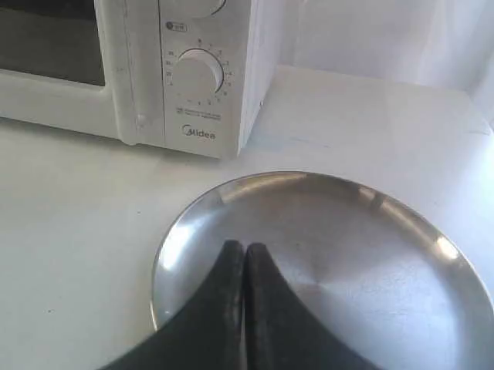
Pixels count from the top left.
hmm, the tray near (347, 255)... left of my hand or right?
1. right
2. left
1

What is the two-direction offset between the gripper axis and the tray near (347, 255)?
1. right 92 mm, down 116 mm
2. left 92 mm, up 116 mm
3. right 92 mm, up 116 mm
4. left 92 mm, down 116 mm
1

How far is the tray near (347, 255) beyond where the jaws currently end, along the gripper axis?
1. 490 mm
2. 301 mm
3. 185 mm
3

